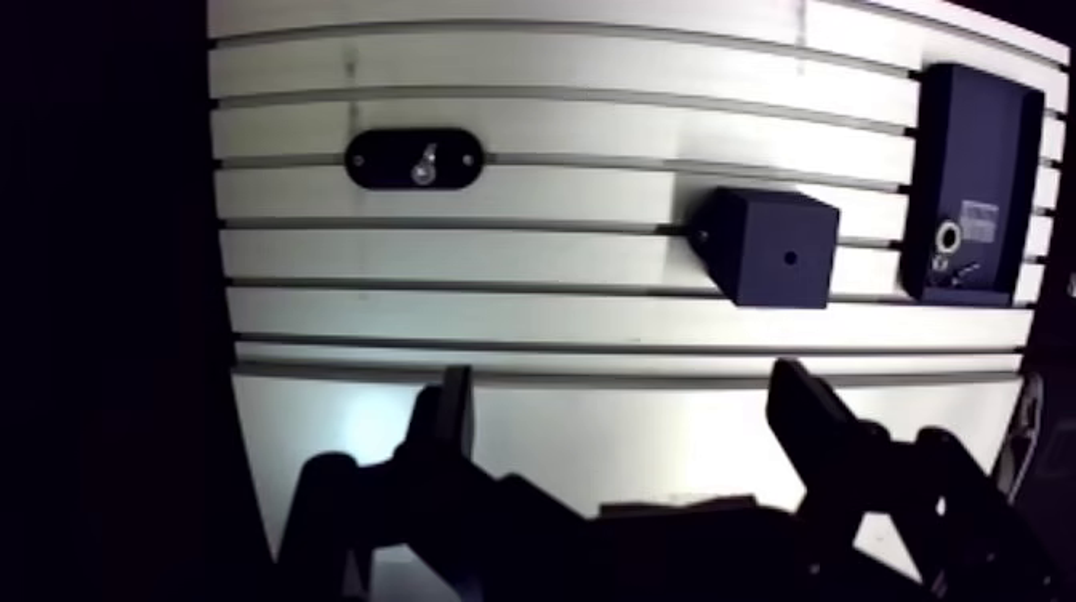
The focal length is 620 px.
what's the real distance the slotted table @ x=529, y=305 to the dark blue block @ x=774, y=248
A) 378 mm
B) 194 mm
B) 194 mm
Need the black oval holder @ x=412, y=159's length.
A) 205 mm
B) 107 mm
B) 107 mm
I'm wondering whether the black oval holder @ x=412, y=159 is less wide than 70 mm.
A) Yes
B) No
A) Yes
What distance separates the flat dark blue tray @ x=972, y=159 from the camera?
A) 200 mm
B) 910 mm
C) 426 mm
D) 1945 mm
C) 426 mm
